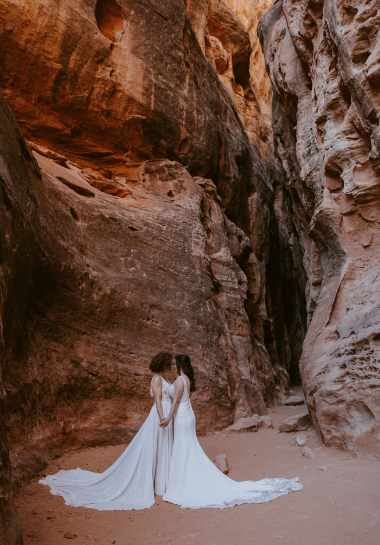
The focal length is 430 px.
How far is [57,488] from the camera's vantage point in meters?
4.58

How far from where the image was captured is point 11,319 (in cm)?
526

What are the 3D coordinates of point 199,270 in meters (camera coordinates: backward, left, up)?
(-9.75, -0.22, 0.05)

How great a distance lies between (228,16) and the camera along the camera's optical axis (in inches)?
846

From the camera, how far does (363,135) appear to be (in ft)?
27.5

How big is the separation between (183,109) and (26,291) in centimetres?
806

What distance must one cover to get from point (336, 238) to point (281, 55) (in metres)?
8.57

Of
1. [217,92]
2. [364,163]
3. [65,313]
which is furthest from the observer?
[217,92]

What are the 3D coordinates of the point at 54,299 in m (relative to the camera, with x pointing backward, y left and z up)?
(-6.60, 2.09, -0.42)

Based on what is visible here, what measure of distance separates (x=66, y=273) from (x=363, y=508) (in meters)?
5.02

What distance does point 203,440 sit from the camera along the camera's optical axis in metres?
7.36

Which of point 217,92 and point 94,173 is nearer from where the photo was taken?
point 94,173

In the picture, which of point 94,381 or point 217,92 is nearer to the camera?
point 94,381

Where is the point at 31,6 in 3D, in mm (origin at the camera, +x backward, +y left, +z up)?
(-9727, 3592, 6021)

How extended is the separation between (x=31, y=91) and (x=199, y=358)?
7.44 m

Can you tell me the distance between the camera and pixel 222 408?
8.30 metres

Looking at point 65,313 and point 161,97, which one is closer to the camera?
point 65,313

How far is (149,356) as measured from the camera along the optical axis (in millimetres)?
7633

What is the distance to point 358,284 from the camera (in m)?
7.55

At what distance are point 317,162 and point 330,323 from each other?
16.2 ft

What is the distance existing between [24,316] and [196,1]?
53.8 feet

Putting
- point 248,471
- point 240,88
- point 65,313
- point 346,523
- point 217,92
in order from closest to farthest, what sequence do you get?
point 346,523 < point 248,471 < point 65,313 < point 217,92 < point 240,88

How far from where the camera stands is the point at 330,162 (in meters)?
8.84
